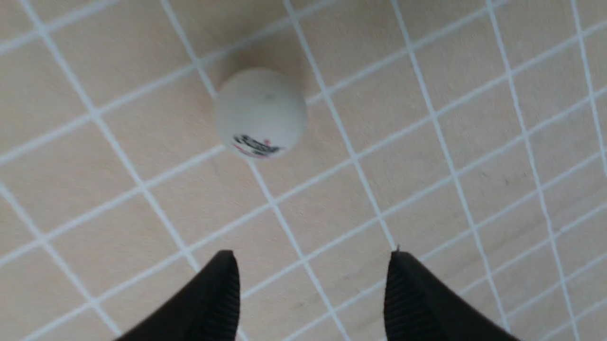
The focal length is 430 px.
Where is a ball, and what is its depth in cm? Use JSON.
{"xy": [260, 116], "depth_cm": 16.7}
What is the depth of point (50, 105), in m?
0.18
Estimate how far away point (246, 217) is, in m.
0.22
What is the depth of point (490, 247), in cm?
26.5
